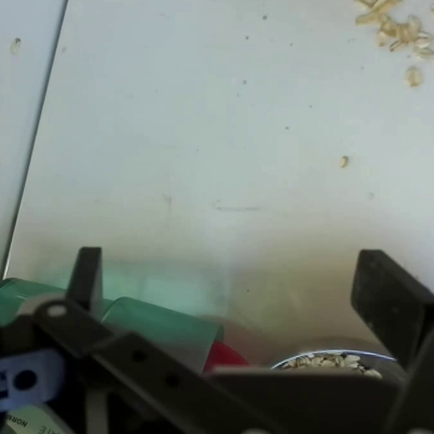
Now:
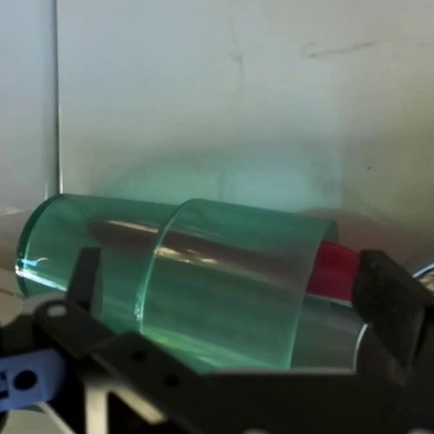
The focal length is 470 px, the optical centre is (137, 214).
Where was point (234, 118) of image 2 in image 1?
[159, 240]
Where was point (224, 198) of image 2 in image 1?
[143, 298]
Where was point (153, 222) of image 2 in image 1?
hidden
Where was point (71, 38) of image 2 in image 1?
[43, 158]
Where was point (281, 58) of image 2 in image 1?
[197, 205]
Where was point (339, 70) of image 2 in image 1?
[234, 221]
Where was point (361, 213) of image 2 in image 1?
[240, 322]
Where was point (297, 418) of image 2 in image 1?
on the gripper
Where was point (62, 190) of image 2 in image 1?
[6, 274]
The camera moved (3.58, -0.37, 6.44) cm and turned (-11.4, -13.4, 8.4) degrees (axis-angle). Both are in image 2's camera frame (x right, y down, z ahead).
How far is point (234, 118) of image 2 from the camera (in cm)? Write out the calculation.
In image 1: (159, 240)
Lens distortion: small
With the camera's turn undone = (159, 240) rotated by (11.4, 13.4, -8.4) degrees = (270, 133)
Shift in x = 270 - 234 = 36 px
Pixels from centre = 270 - 137 = 133 px
Depth = (focal length · move right - pixels from centre · move ahead) / shift = (470 · 3.58 - 133 · 6.44) / 36 = (1682.6 - 856.52) / 36 = 826.08 / 36 = 22.9 cm
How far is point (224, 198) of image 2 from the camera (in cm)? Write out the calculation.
In image 1: (143, 298)
Lens distortion: small
With the camera's turn undone = (143, 298) rotated by (11.4, 13.4, -8.4) degrees = (260, 195)
Shift in x = 260 - 224 = 36 px
Pixels from centre = 260 - 137 = 123 px
Depth = (focal length · move right - pixels from centre · move ahead) / shift = (470 · 3.58 - 123 · 6.44) / 36 = (1682.6 - 792.12) / 36 = 890.48 / 36 = 24.7 cm
